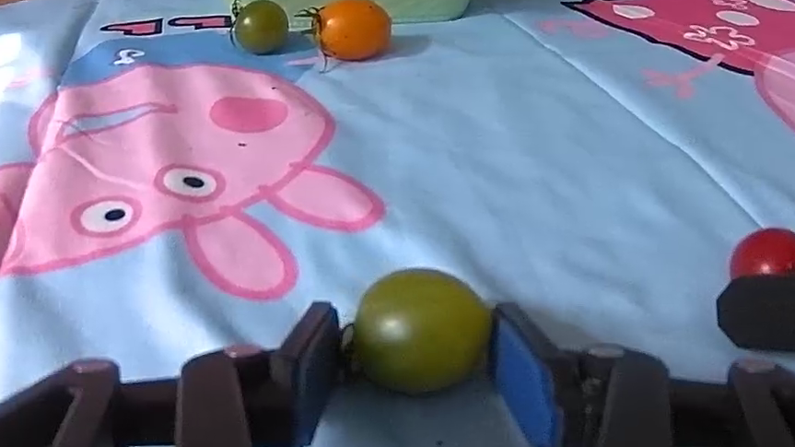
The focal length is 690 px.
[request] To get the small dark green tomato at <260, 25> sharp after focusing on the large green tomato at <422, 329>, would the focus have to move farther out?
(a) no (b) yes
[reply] (b)
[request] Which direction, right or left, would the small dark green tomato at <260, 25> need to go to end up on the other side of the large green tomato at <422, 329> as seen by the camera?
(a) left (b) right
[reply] (b)
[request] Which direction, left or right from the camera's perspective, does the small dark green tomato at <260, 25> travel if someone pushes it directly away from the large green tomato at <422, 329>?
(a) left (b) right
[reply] (a)
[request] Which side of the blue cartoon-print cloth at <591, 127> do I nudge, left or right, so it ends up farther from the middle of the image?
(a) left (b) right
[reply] (a)
